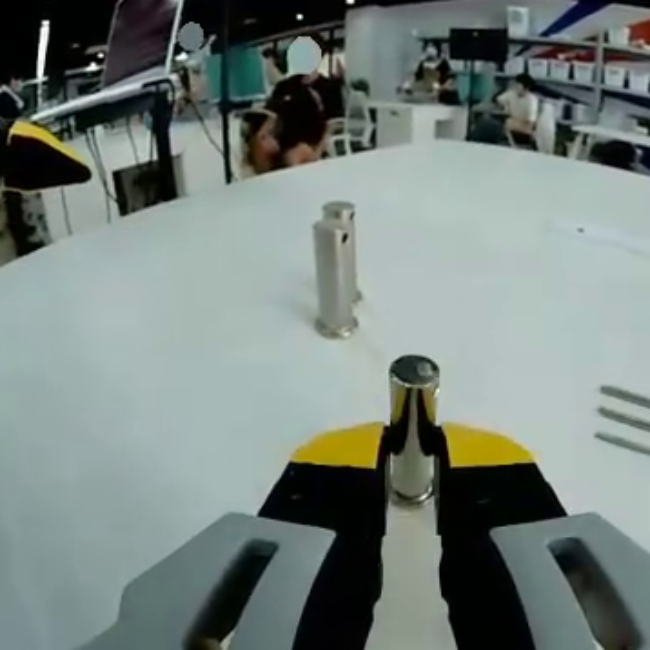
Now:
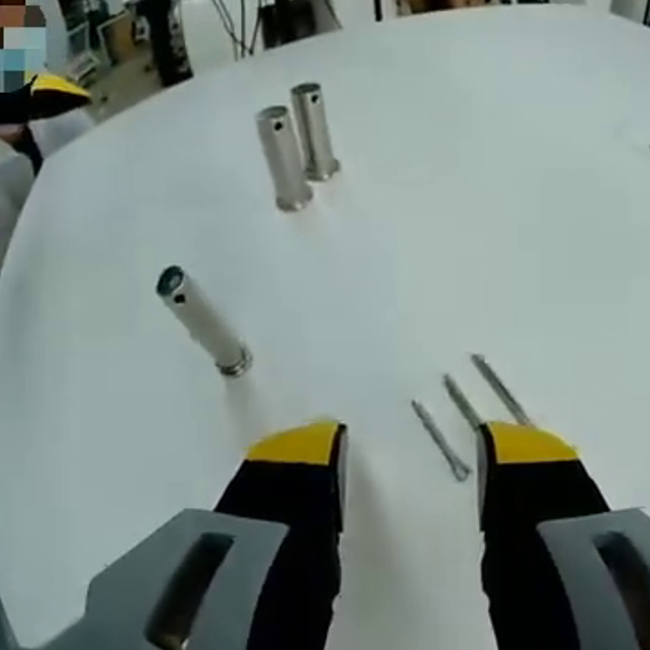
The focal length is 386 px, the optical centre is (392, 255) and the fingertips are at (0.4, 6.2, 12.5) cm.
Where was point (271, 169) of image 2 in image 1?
[319, 290]
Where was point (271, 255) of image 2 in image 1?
[346, 379]
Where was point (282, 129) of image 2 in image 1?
[346, 242]
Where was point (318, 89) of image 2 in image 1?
[352, 208]
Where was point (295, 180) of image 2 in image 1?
[344, 304]
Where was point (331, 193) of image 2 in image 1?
[367, 318]
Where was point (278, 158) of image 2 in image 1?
[334, 277]
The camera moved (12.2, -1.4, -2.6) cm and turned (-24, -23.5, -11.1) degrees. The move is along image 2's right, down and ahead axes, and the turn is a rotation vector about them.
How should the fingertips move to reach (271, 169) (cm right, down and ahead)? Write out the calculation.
Same point in image 1: (319, 290)
Lens distortion: small
Without the rotation = (319, 290) rotated by (24, 23.5, 11.1) degrees = (493, 122)
Shift in x = 493 - 271 = 222 px
Pixels from centre = 493 - 392 = 101 px
Depth = (focal length * move right - pixels from centre * move ahead) / shift = (386 * 12.2 - 101 * (-2.6)) / 222 = (4709.2 - (-262.6)) / 222 = 4971.8 / 222 = 22.4 cm
Right of the camera: about -7.4 cm
Down from the camera: about -5.2 cm
From the fingertips = (right, down, depth) - fingertips = (-7.4, -5.2, 22.4) - (0.4, 6.2, 12.5) = (-7.8, -11.4, 9.9) cm
If I closed now, would that point be between the fingertips? no
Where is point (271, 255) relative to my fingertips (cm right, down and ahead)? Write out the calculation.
Same point in image 1: (346, 379)
Lens distortion: small
Without the rotation = (346, 379) rotated by (24, 23.5, 11.1) degrees = (501, 218)
Shift in x = 501 - 271 = 230 px
Pixels from centre = 501 - 392 = 109 px
Depth = (focal length * move right - pixels from centre * move ahead) / shift = (386 * 12.2 - 109 * (-2.6)) / 230 = (4709.2 - (-283.4)) / 230 = 4992.6 / 230 = 21.7 cm
Right of the camera: about -7.0 cm
Down from the camera: about 0.0 cm
From the fingertips = (right, down, depth) - fingertips = (-7.0, 0.0, 21.7) - (0.4, 6.2, 12.5) = (-7.4, -6.2, 9.2) cm
If I closed now, would that point be between the fingertips? no
